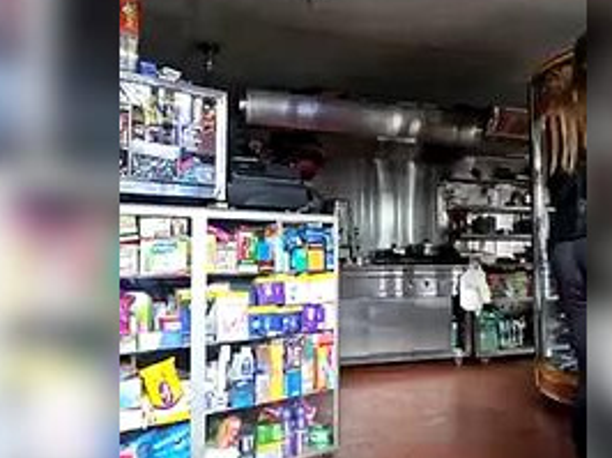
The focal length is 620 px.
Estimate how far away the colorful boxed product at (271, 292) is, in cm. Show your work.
Endpoints: (252, 291), (285, 291)
Actual size ≈ 13.6 cm
Size in pixels = 285 − 252 = 33 px
Distance = focal length × actual size / size in pixels = 620 × 13.6 / 33 = 255.5 cm
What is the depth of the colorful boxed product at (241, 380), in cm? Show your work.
Endpoints: (241, 344), (241, 408)
Actual size ≈ 24.8 cm
Size in pixels = 408 − 344 = 64 px
Distance = focal length × actual size / size in pixels = 620 × 24.8 / 64 = 240.2 cm
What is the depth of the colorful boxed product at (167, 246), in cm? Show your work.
Endpoints: (162, 217), (162, 275)
Actual size ≈ 20.5 cm
Size in pixels = 275 − 217 = 58 px
Distance = focal length × actual size / size in pixels = 620 × 20.5 / 58 = 219.1 cm
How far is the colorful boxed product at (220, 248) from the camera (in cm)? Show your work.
Endpoints: (220, 225), (221, 272)
Actual size ≈ 17.7 cm
Size in pixels = √((221 − 220)² + (272 − 225)²) = 47 px
Distance = focal length × actual size / size in pixels = 620 × 17.7 / 47 = 233.5 cm
